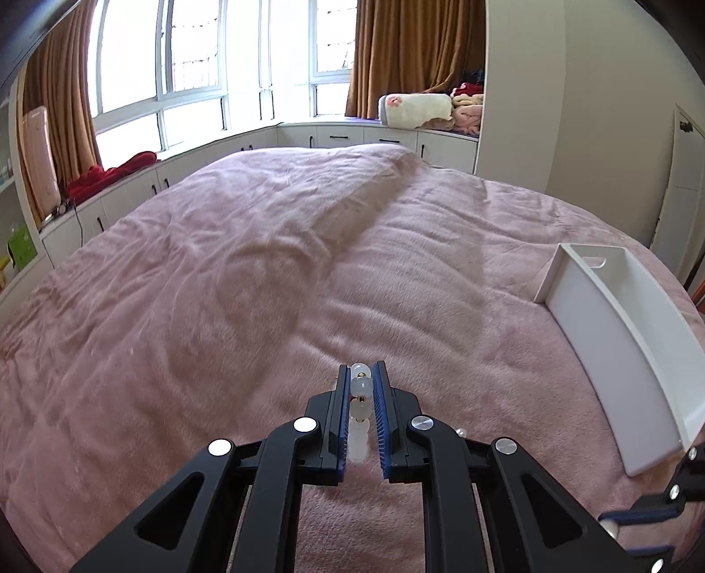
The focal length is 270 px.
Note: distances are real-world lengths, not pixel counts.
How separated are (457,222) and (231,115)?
2518 millimetres

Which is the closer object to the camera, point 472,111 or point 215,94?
point 472,111

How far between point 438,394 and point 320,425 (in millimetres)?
168

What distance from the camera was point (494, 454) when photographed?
5.8cm

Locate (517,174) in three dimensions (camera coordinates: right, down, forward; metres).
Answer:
(0.795, -0.559, 1.082)

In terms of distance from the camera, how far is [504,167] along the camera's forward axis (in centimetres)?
109.4

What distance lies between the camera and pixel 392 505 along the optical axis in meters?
0.147

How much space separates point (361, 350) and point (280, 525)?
0.672 feet

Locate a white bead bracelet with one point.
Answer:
(359, 388)

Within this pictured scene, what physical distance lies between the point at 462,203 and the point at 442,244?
21.1 centimetres

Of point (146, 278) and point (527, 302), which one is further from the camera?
point (146, 278)

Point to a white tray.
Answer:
[621,334]

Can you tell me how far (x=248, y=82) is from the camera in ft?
6.498

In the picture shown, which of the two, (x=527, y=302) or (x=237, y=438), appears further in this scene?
(x=527, y=302)

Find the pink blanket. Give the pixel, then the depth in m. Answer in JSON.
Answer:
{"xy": [264, 286], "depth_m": 0.292}

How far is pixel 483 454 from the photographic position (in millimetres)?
65

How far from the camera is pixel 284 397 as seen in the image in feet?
0.681

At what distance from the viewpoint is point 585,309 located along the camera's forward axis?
0.772ft

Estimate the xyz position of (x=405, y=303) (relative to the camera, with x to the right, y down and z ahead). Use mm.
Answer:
(56, 18, 285)

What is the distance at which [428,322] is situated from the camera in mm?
269
